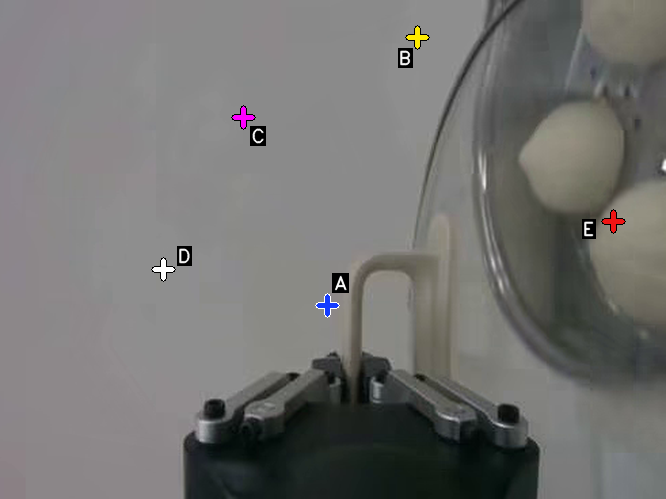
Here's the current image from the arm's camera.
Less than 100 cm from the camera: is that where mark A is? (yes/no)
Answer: yes
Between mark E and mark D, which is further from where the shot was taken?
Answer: Mark D is more distant.
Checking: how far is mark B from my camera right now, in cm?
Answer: 54.9 cm or so.
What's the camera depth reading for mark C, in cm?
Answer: 54.6 cm.
